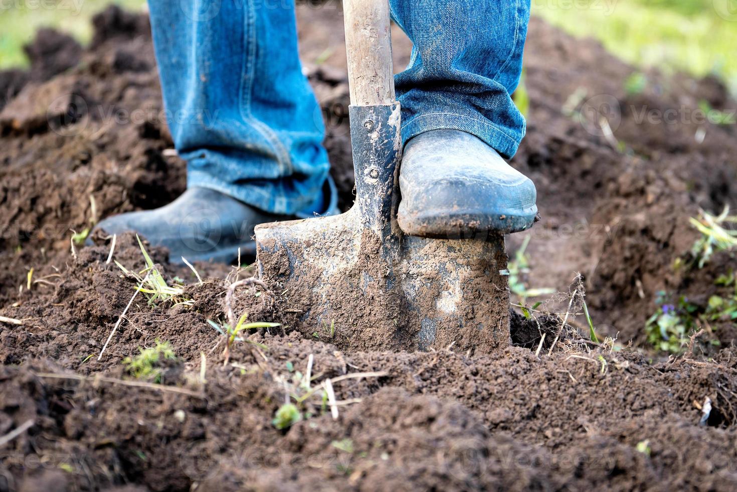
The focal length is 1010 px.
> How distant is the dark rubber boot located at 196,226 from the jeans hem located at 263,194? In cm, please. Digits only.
8.0
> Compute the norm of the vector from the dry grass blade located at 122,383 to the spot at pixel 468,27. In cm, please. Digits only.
39.8
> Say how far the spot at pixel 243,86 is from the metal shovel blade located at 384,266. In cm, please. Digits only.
30.0
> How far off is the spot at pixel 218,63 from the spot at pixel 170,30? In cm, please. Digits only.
7.6
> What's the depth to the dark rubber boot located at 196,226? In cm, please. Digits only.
105.4
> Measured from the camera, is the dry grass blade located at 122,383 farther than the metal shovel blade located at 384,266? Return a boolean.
false
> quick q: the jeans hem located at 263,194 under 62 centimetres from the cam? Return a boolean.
false
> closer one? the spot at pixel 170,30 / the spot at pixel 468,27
spot at pixel 468,27
